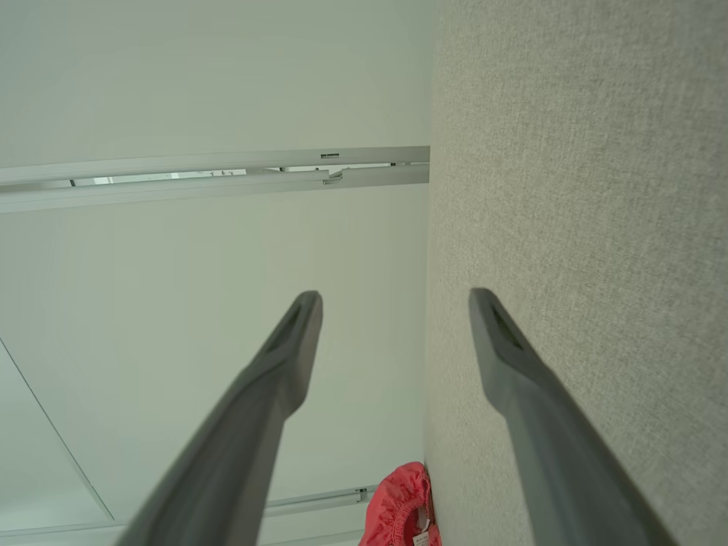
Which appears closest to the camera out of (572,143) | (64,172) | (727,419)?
(727,419)

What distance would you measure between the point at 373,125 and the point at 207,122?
30.6 centimetres

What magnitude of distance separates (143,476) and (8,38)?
3.556 feet

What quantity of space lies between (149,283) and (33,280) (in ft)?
0.78

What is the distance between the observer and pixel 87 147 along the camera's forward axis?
27.49 inches

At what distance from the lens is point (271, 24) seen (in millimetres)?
631

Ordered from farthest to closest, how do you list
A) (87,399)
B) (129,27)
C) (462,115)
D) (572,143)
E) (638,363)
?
(87,399) → (129,27) → (462,115) → (572,143) → (638,363)

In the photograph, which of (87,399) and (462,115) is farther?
(87,399)

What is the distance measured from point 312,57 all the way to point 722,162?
26.76 inches

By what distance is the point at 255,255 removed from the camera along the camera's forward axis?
2.659 feet

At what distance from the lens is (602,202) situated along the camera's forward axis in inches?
6.02

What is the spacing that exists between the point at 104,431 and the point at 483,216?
3.807 ft

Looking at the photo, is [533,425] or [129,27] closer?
[533,425]

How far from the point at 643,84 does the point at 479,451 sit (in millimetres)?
295

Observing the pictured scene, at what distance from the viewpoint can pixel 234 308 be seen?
34.02 inches

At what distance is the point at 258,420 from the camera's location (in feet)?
0.24

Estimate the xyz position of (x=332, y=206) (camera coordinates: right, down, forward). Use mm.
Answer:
(-62, -136, 771)

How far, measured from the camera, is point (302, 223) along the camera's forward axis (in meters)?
0.78

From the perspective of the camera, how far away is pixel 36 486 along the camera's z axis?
112.3cm

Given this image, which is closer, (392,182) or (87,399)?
(392,182)

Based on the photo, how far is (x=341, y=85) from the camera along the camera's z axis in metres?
0.68

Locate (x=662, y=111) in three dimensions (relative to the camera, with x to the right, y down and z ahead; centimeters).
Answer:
(10.3, -5.6, 12.1)

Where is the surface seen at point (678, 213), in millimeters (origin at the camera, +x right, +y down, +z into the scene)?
(107, -20, 121)
